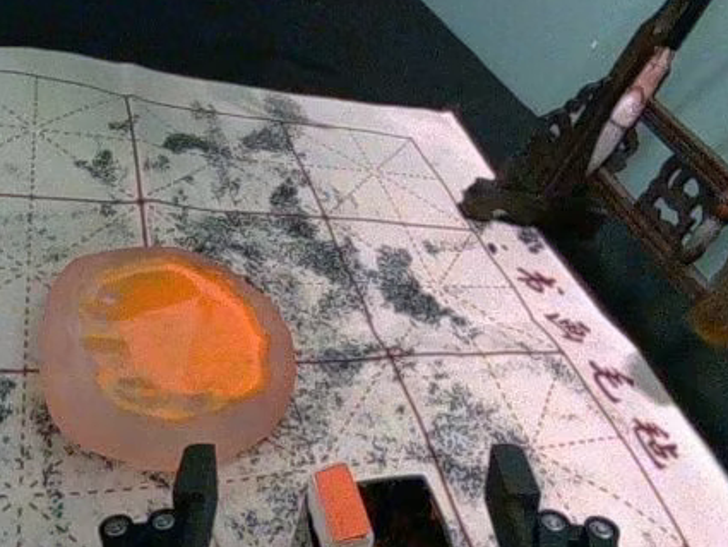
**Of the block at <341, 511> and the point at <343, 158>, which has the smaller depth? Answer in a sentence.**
In the depth comparison of the block at <341, 511> and the point at <343, 158>, the closer one is the block at <341, 511>.

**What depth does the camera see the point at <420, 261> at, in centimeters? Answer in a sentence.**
Seen from the camera, the point at <420, 261> lies at a depth of 36.8 centimeters.

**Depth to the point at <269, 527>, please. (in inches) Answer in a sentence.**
The distance from the camera to the point at <269, 527> is 8.8 inches.

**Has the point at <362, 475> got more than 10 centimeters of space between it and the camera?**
Yes

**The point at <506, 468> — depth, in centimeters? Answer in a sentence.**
The point at <506, 468> lies at roughly 15.6 centimeters from the camera.

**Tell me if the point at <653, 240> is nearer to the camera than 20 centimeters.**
No

